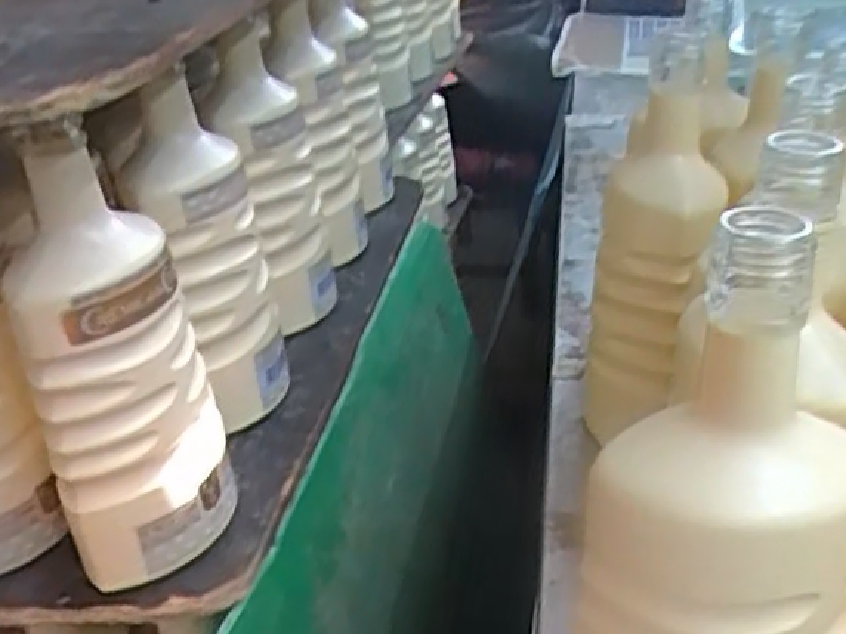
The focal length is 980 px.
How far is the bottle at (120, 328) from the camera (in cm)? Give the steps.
Edges: (48, 122), (171, 572)
True size ≈ 22.4 cm
Size in the image = √((171 - 48)² + (572 - 122)²) = 467 px
Distance = focal length × true size / size in the image = 980 × 22.4 / 467 = 47.0 cm
